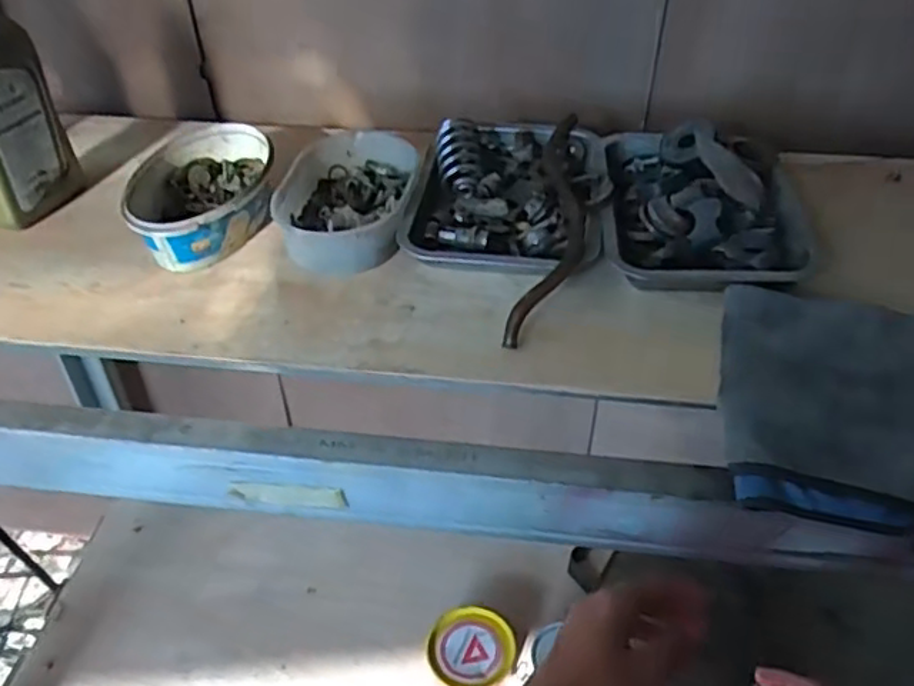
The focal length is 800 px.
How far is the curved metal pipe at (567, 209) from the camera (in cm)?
76.0
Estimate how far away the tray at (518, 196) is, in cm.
79.7
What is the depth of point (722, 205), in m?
0.727
